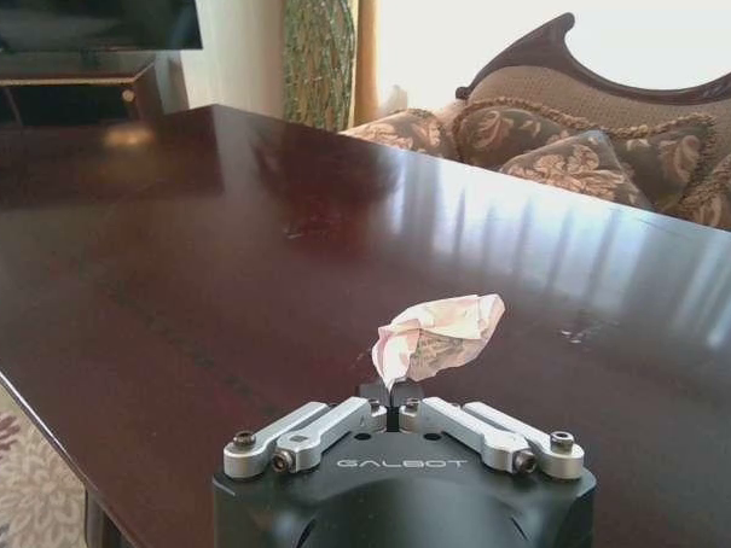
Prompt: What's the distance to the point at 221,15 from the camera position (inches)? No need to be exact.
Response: Around 94 in.

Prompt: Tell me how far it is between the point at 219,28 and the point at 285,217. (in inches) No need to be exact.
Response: Around 96 in.

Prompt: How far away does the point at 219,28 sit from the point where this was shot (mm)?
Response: Around 2403 mm.

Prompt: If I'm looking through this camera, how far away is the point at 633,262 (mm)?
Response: Around 342 mm.

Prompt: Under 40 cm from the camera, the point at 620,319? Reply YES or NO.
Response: YES.

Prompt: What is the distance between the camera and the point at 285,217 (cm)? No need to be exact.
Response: Around 40 cm.

